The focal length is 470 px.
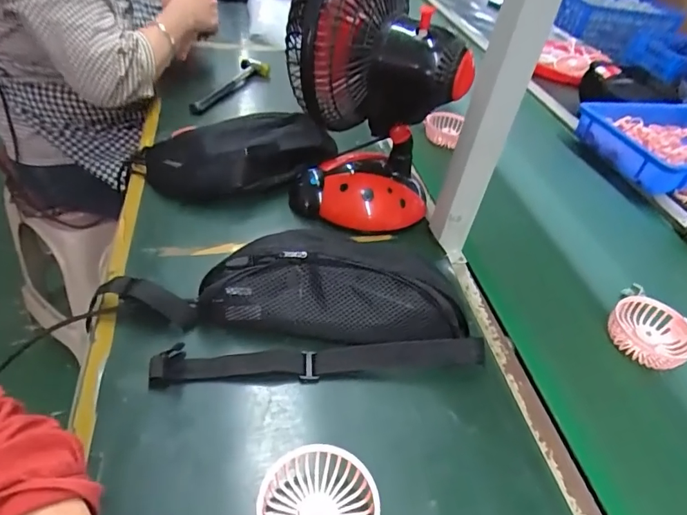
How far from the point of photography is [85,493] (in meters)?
0.298

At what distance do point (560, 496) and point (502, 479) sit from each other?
51mm

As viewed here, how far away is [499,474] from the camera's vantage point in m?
0.411

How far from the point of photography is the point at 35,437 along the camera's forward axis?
1.008ft

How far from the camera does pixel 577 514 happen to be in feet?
1.298

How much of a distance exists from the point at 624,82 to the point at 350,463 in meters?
1.045

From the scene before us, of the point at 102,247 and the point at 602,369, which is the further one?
the point at 102,247

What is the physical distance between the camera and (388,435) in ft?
1.397

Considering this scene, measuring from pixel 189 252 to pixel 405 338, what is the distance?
283 millimetres

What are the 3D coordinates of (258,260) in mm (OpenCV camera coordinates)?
(-87, 3, 484)

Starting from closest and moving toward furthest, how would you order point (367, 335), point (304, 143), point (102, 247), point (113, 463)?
point (113, 463) < point (367, 335) < point (304, 143) < point (102, 247)

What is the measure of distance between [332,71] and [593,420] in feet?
1.670

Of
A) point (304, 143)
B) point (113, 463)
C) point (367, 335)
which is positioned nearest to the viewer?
point (113, 463)

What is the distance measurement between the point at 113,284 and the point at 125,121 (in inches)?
19.73

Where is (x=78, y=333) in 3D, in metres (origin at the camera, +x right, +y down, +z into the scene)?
(-0.656, 0.189, 1.164)

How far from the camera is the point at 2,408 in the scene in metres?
0.318

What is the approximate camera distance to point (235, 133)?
0.636m

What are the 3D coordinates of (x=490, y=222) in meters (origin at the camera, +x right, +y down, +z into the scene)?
(0.185, -0.044, 0.591)

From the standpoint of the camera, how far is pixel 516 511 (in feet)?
1.277

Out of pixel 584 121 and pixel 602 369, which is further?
pixel 584 121

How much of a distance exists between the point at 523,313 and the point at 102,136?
2.525 ft

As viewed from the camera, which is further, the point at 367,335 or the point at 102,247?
the point at 102,247

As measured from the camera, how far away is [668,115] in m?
0.976
